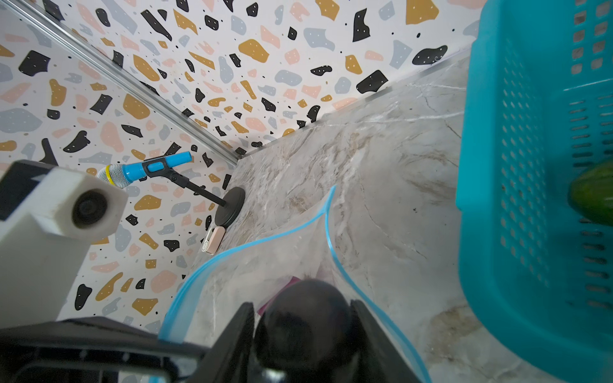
Nearer to camera: the surface at <414, 228>, or the surface at <159, 115>?

the surface at <414, 228>

Give the 3D distance separating the surface at <235, 99> and the surface at <196, 176>. (Unit: metres)

approx. 0.283 metres

How far into the scene is the surface at <479, 149>, counting from the camera? (Unit: metres)

approx. 0.131 metres

So how far away from us is the surface at <130, 352> in this picture? (Unit: metres)

approx. 0.088 metres

Can you see whether the surface at <539, 107> or the surface at <196, 176> is farther from the camera?

the surface at <196, 176>

